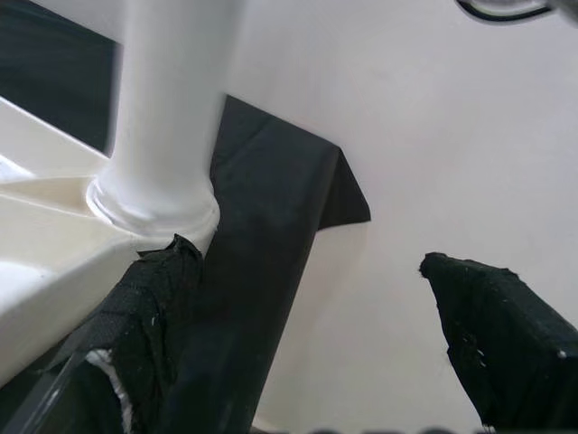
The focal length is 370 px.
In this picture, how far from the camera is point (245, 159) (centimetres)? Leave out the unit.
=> 36.2
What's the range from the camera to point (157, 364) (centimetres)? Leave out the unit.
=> 7.3
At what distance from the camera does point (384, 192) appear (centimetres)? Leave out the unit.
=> 49.0
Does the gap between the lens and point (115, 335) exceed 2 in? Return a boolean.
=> True
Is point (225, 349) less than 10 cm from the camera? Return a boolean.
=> False
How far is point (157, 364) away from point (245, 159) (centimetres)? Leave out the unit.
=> 30.1
